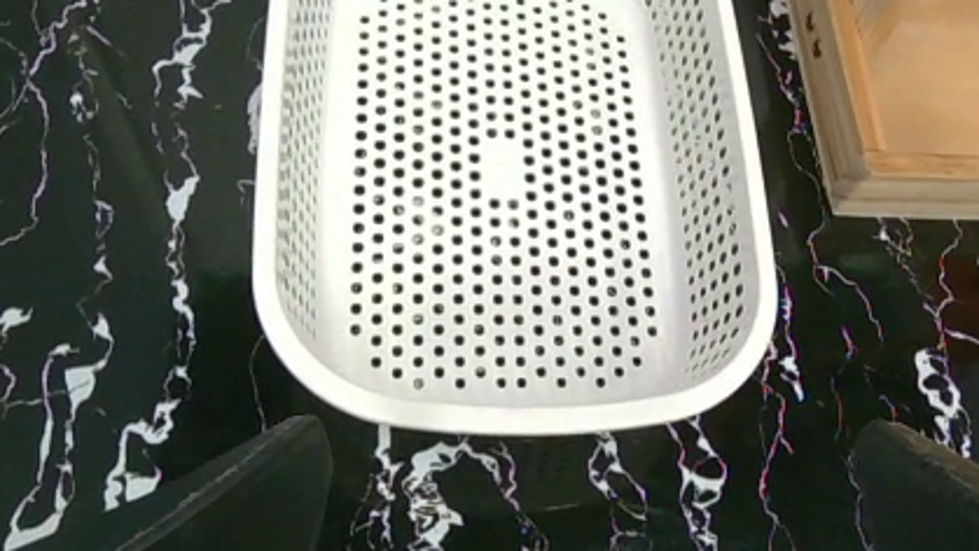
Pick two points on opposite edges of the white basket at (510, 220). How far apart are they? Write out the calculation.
True span ≈ 24.0 cm
Edge pixels: (262, 117), (752, 141)
Apparent span = √((752 − 262)² + (141 − 117)²) = 491 px
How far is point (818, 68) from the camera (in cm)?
59.0
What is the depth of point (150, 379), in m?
0.447
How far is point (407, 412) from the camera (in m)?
0.381
